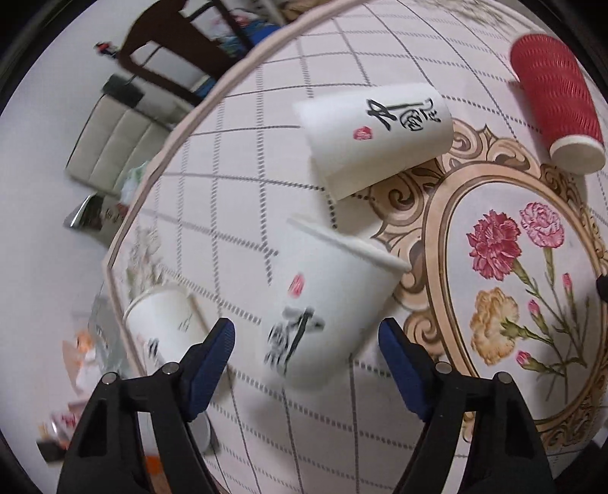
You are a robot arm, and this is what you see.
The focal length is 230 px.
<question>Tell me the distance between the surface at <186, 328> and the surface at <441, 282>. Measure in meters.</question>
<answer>About 0.215 m.</answer>
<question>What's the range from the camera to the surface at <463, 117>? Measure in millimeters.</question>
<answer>The surface at <463, 117> sits about 145 mm away.</answer>
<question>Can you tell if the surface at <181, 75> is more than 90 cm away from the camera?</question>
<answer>yes</answer>
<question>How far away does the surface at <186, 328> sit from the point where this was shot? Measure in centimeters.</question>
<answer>The surface at <186, 328> sits about 18.6 cm away.</answer>
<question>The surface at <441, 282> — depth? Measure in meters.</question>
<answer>The camera is 0.147 m from the surface at <441, 282>.</answer>
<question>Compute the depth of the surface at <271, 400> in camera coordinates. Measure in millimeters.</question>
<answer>189 mm.</answer>
